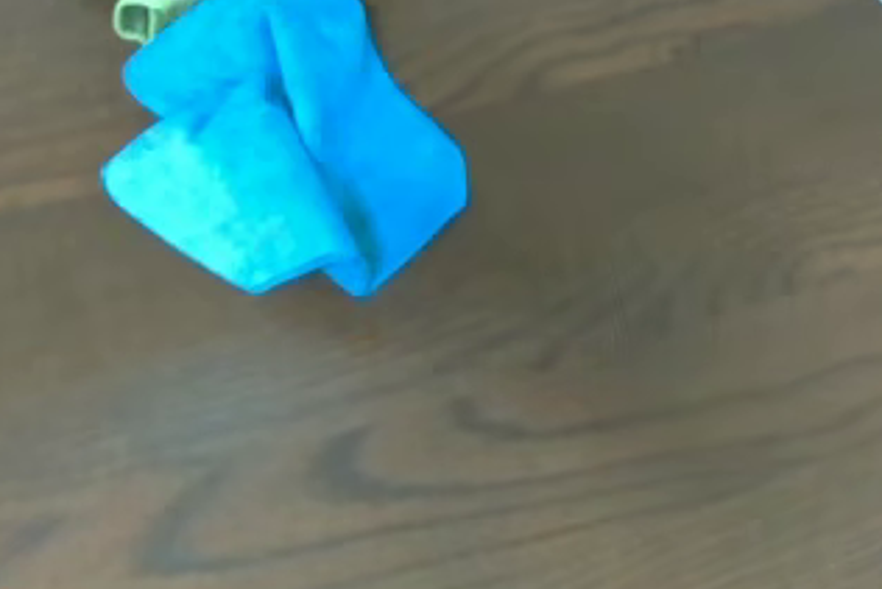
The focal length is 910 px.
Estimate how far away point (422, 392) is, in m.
0.487
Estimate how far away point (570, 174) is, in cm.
55.7
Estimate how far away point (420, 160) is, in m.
0.540
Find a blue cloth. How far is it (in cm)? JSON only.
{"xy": [294, 171], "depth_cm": 47.7}
